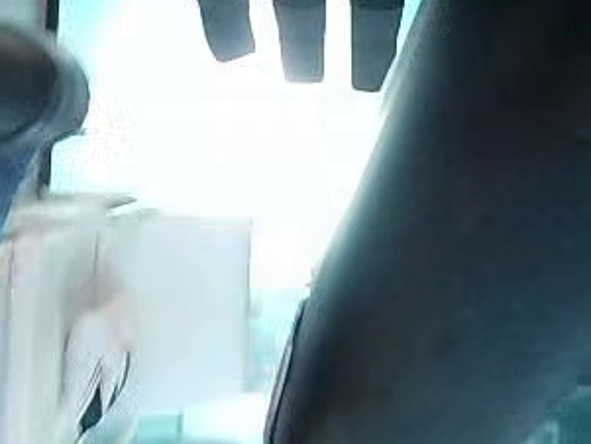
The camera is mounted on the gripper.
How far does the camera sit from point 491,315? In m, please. 0.071
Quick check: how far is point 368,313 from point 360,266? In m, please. 0.006
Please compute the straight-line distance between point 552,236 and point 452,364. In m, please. 0.023
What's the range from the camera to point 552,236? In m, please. 0.063
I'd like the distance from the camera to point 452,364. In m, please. 0.077
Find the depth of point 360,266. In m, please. 0.077
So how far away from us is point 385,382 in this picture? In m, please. 0.083
